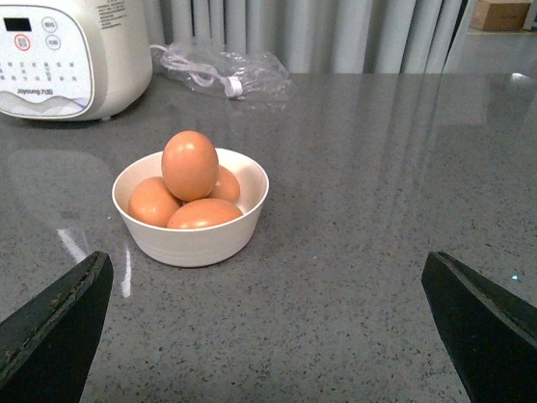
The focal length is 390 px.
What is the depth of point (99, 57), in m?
0.453
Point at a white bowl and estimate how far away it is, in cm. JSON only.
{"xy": [205, 246], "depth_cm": 25.7}
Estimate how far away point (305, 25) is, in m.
0.687
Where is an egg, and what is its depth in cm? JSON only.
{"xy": [188, 164], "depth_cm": 26.9}
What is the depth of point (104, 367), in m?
0.213
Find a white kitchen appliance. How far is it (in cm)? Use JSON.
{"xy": [56, 29], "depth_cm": 42.0}
